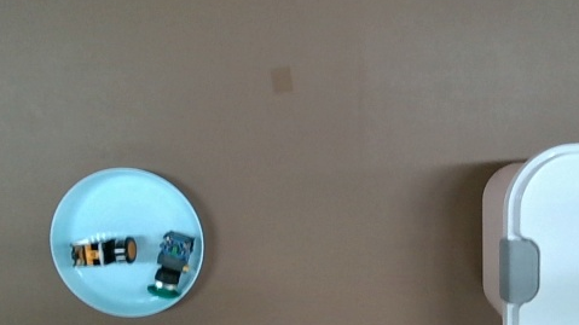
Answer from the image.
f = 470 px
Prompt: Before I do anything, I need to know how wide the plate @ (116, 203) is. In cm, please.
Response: That'd be about 18.7 cm.

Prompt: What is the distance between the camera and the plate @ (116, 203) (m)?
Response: Close to 0.577 m.

